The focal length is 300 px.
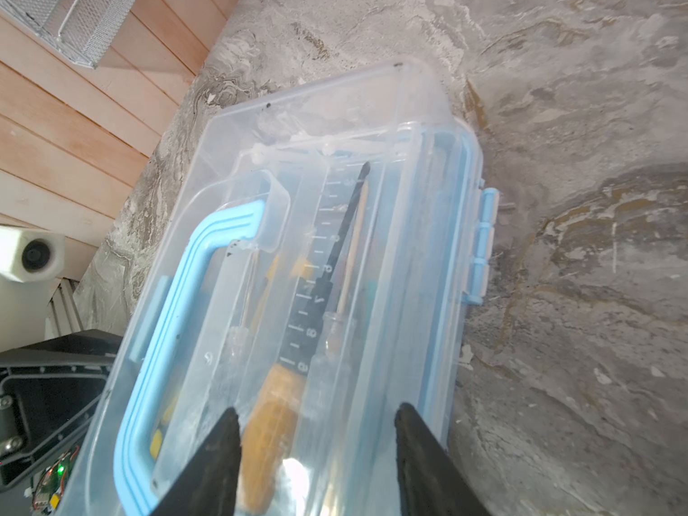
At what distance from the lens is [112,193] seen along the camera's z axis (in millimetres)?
557

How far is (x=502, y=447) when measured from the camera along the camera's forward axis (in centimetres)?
16.9

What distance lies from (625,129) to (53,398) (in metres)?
0.359

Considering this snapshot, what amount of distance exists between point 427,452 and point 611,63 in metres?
0.251

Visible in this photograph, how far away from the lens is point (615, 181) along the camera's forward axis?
0.186 metres

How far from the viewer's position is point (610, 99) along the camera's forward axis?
200 mm

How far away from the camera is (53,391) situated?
15.7 cm

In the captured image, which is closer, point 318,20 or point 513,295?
point 513,295

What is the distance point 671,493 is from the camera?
0.468 feet

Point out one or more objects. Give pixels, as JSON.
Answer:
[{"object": "thin wooden stick", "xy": [351, 248]}]

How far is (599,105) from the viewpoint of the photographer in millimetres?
201

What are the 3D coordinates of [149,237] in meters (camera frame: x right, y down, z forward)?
(-0.293, -0.028, 0.422)

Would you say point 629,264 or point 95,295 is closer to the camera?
point 629,264

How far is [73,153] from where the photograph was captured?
0.490m

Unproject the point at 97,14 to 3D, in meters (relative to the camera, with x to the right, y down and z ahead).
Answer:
(-0.335, -0.311, 0.368)

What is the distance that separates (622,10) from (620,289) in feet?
0.570

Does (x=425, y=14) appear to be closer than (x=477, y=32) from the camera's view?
No

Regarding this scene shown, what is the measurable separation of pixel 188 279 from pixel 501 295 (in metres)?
0.183
